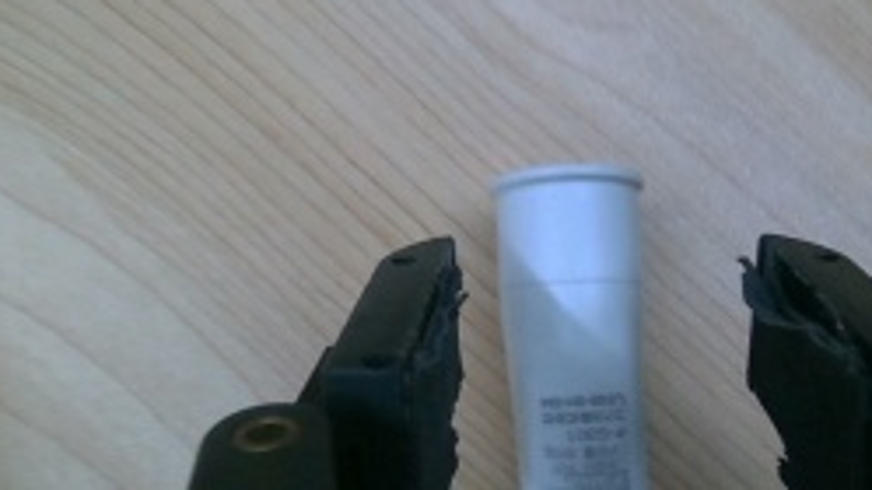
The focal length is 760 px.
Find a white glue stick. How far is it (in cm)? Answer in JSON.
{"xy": [565, 204], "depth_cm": 11.9}
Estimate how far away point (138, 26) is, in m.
0.148
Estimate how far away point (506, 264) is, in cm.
12.3
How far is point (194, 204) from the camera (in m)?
0.142
